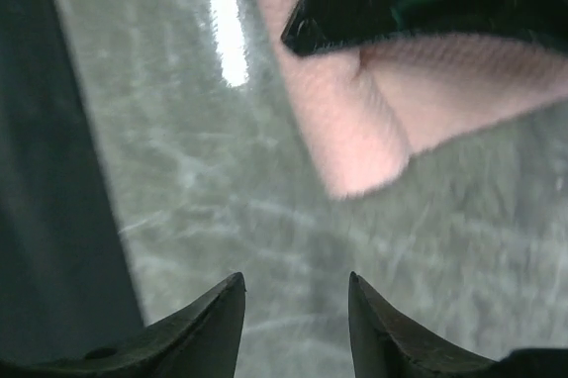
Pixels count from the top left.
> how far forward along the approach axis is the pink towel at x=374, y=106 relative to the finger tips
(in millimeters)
roughly 87 mm
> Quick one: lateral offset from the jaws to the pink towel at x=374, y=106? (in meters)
0.036 m right
